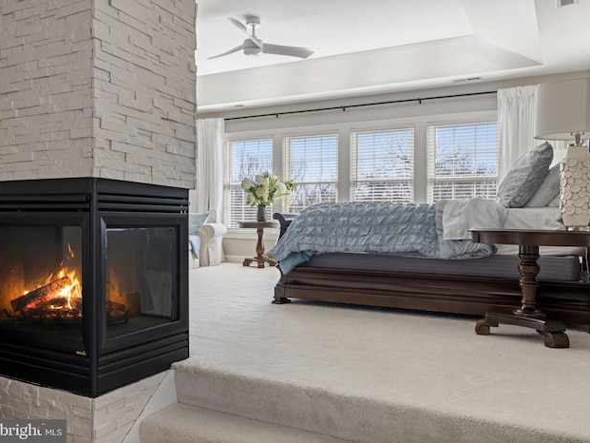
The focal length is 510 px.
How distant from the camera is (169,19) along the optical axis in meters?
2.19

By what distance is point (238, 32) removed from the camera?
18.9ft

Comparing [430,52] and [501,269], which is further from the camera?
[430,52]

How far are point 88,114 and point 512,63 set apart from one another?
520 cm

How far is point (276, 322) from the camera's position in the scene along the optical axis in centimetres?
312

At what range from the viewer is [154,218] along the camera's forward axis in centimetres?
212

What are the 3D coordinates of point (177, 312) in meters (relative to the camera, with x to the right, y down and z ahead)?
(-0.52, 0.40, 2.25)

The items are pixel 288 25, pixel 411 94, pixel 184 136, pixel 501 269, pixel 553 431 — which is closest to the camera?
pixel 553 431

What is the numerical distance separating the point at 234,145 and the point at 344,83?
6.97 ft

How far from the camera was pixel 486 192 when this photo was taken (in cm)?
627

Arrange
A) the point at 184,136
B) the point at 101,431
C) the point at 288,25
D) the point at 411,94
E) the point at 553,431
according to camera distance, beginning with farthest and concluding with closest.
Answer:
1. the point at 411,94
2. the point at 288,25
3. the point at 184,136
4. the point at 101,431
5. the point at 553,431

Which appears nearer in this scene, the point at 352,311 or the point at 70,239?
the point at 70,239

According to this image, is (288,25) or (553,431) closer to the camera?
(553,431)

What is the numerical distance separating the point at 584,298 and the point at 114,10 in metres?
2.85

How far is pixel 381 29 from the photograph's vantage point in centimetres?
563

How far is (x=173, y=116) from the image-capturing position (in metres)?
2.23

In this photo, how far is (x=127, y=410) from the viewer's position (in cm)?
199

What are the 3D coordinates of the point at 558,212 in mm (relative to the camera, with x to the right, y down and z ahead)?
(1664, -57, 3222)

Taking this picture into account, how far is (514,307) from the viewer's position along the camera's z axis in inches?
122

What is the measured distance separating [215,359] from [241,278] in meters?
3.33

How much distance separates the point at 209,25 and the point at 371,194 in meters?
2.97

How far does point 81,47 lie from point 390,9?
390 centimetres

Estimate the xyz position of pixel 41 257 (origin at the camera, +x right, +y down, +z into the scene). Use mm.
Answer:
(-1001, 141, 2024)
